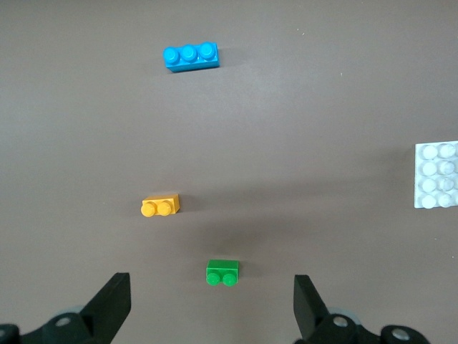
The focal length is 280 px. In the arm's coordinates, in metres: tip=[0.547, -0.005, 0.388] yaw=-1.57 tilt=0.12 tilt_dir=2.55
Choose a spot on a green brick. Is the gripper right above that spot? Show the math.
Green brick: pixel (223, 271)
Going straight down, the gripper lands at: (239, 169)
Gap right in the image ≈ -0.031 m
Gap up in the image ≈ -0.197 m
Image right, in the arm's axes = (cos(yaw), sin(yaw)) = (cos(-1.57), sin(-1.57)) = (0.001, -1.000)
Image up, in the arm's axes = (-sin(yaw), cos(yaw)) = (1.000, 0.001)
Move = gap right * image right + gap up * image up = -0.031 * (0.001, -1.000) + (-0.197) * (1.000, 0.001) = (-0.197, 0.031) m
Goal = tip + move = (0.547, -0.005) + (-0.197, 0.031) = (0.350, 0.026) m
Length of the move = sqrt((-0.197)^2 + 0.031^2) = 0.199 m
Lined up (within 0.02 m)? 0.199 >= 0.02, so no
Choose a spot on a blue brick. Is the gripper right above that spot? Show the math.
Blue brick: pixel (188, 57)
Going straight down, the gripper lands at: (239, 169)
Gap right in the image ≈ -0.083 m
Gap up in the image ≈ 0.203 m
Image right, in the arm's axes = (cos(yaw), sin(yaw)) = (cos(-1.57), sin(-1.57)) = (0.001, -1.000)
Image up, in the arm's axes = (-sin(yaw), cos(yaw)) = (1.000, 0.001)
Move = gap right * image right + gap up * image up = -0.083 * (0.001, -1.000) + 0.203 * (1.000, 0.001) = (0.203, 0.083) m
Goal = tip + move = (0.547, -0.005) + (0.203, 0.083) = (0.750, 0.078) m
Length of the move = sqrt(0.203^2 + 0.083^2) = 0.219 m
Lined up (within 0.02 m)? 0.219 >= 0.02, so no
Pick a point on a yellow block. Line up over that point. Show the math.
Yellow block: pixel (166, 204)
Going straight down, the gripper lands at: (239, 169)
Gap right in the image ≈ -0.135 m
Gap up in the image ≈ -0.058 m
Image right, in the arm's axes = (cos(yaw), sin(yaw)) = (cos(-1.57), sin(-1.57)) = (0.001, -1.000)
Image up, in the arm's axes = (-sin(yaw), cos(yaw)) = (1.000, 0.001)
Move = gap right * image right + gap up * image up = -0.135 * (0.001, -1.000) + (-0.058) * (1.000, 0.001) = (-0.058, 0.135) m
Goal = tip + move = (0.547, -0.005) + (-0.058, 0.135) = (0.489, 0.130) m
Length of the move = sqrt((-0.058)^2 + 0.135^2) = 0.147 m
Lined up to begin with (within 0.02 m)? 0.147 >= 0.02, so no
